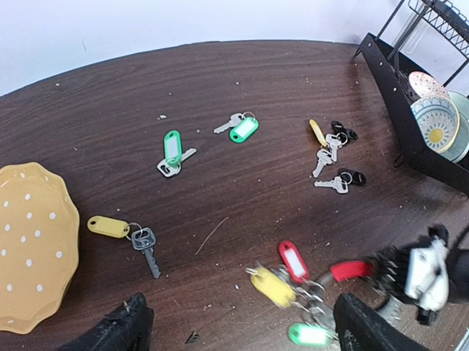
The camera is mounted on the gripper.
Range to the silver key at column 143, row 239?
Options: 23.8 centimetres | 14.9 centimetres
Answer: 23.8 centimetres
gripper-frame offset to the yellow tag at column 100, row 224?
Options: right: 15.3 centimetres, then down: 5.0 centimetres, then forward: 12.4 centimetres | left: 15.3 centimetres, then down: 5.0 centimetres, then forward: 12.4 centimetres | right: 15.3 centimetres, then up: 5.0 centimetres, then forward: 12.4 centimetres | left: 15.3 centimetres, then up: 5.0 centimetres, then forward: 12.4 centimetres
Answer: left: 15.3 centimetres, then down: 5.0 centimetres, then forward: 12.4 centimetres
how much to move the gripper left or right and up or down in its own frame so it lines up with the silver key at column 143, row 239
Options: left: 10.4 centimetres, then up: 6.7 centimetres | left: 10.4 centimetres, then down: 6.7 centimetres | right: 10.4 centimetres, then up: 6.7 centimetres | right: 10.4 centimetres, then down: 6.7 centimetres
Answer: left: 10.4 centimetres, then down: 6.7 centimetres
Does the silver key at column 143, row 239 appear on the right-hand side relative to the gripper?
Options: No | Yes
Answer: No
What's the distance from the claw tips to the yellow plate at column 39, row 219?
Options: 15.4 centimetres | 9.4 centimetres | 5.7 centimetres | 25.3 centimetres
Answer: 25.3 centimetres
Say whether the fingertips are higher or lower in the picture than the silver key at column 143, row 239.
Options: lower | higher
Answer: lower
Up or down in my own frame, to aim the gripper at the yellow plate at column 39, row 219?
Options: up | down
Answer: down
